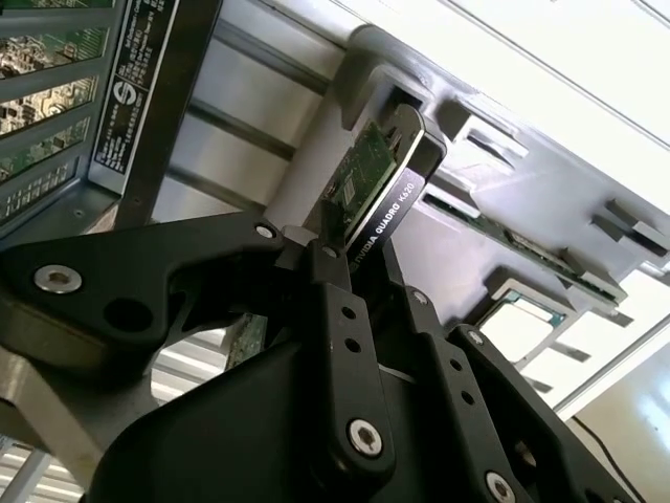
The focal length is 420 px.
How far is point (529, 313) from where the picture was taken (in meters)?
0.26

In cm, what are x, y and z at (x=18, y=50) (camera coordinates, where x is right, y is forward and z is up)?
(-13.6, 17.7, 8.6)

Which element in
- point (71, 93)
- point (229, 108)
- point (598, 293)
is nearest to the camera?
point (71, 93)

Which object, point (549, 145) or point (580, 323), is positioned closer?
point (549, 145)

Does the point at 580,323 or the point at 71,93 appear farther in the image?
the point at 580,323

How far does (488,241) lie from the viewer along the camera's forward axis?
245mm

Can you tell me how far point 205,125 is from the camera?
8.53 inches

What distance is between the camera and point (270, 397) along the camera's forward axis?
70mm

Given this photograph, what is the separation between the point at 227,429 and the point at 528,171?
0.698ft

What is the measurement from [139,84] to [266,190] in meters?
0.08

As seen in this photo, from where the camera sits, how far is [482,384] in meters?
0.10

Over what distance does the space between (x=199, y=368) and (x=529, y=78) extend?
0.942 feet

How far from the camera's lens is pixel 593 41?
0.642ft

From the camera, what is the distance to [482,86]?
205 millimetres

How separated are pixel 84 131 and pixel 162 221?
7.1 cm

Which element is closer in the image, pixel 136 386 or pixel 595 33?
pixel 136 386

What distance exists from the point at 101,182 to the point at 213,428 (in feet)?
0.64

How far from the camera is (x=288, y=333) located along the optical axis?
0.10 meters

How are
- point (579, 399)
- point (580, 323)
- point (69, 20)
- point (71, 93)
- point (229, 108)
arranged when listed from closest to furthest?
point (69, 20), point (71, 93), point (229, 108), point (580, 323), point (579, 399)

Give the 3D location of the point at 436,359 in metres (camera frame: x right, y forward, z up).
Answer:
(0.022, 0.091, -0.024)

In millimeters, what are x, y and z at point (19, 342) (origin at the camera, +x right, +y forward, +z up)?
(-47, 61, -14)

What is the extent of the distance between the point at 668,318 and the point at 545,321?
0.338ft

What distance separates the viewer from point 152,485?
0.162ft
